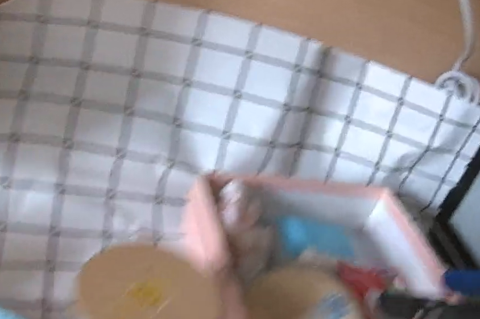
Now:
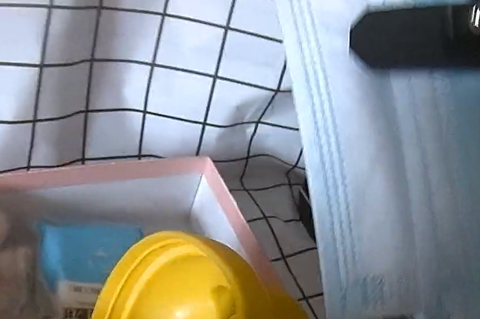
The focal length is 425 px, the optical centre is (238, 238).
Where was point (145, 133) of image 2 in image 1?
[336, 166]
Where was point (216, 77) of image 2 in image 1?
[390, 134]
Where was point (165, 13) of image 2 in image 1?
[361, 85]
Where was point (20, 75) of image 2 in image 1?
[269, 110]
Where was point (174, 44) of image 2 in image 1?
[365, 107]
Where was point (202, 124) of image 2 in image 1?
[375, 165]
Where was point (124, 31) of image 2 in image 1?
[332, 93]
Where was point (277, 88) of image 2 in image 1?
[427, 148]
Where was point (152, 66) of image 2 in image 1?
[348, 120]
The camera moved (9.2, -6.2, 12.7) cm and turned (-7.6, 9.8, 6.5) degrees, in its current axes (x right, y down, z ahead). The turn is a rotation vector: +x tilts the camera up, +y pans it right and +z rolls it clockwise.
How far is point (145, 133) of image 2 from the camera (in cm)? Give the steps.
Match in image 1: (336, 166)
Lens distortion: too large to triangulate
Depth by eye ≈ 31.7 cm
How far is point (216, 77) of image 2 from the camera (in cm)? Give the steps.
Match in image 1: (390, 134)
Lens distortion: too large to triangulate
Depth by eye ≈ 31.7 cm
